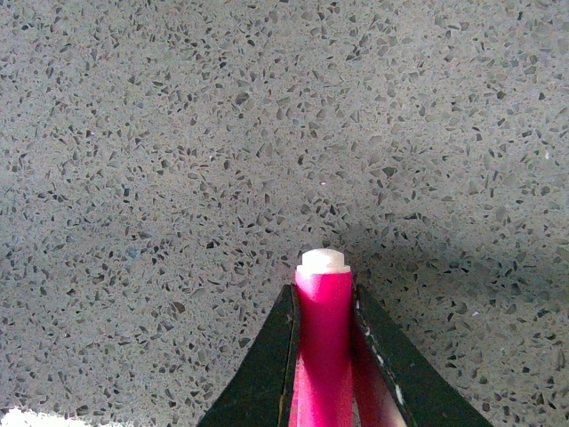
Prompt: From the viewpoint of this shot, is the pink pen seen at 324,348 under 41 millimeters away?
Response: nope

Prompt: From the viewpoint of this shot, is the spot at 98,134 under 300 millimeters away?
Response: yep

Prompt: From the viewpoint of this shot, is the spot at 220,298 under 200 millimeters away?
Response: yep

